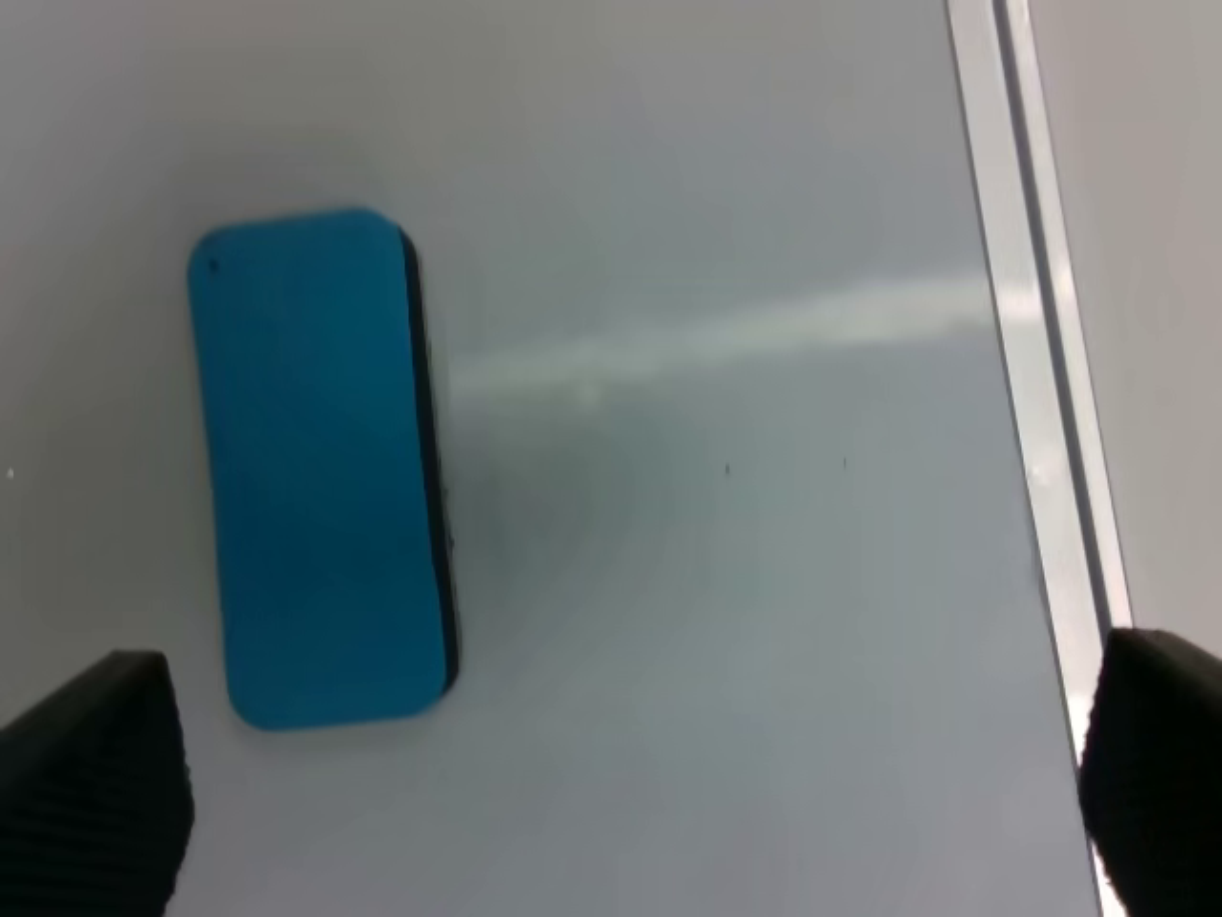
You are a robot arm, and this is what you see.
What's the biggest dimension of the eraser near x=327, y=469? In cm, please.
11.3
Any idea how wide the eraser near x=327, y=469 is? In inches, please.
2.0
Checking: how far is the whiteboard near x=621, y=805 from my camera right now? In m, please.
0.251
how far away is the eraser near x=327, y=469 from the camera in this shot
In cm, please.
25.8
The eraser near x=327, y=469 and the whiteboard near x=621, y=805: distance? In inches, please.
3.9
